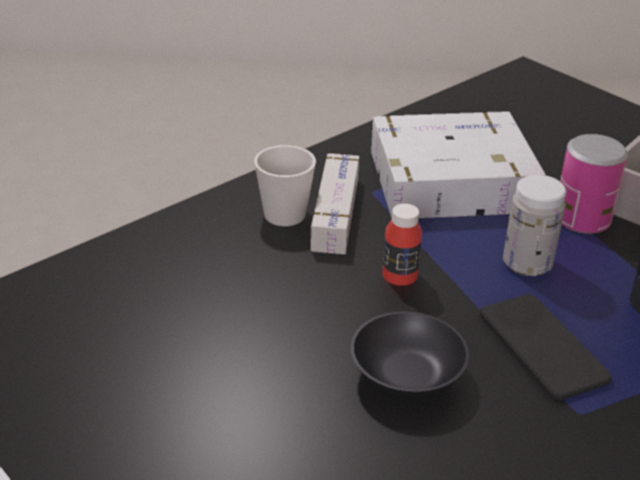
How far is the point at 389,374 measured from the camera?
1016 mm

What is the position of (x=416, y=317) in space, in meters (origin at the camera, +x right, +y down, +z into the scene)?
(0.106, 0.085, 1.053)

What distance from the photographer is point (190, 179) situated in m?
2.92

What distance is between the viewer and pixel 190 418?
3.163 ft

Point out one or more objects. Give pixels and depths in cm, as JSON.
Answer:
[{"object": "bottle", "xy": [402, 246], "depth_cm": 111.4}, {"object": "phone", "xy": [545, 347], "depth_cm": 105.0}]

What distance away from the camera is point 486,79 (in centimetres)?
160.2

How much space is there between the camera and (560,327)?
107.7cm

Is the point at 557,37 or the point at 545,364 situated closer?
the point at 545,364

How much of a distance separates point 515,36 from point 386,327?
8.675ft

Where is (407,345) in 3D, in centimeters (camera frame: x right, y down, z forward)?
(9.6, 11.6, 105.1)

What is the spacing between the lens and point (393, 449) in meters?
0.94

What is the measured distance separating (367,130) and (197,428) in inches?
25.23

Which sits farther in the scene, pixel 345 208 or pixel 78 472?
pixel 345 208

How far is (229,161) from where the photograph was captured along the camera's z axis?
300.9 cm

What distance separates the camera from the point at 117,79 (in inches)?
135.97

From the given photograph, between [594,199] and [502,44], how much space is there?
2.41 meters

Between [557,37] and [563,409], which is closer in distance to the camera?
[563,409]

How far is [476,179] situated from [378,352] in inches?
12.33
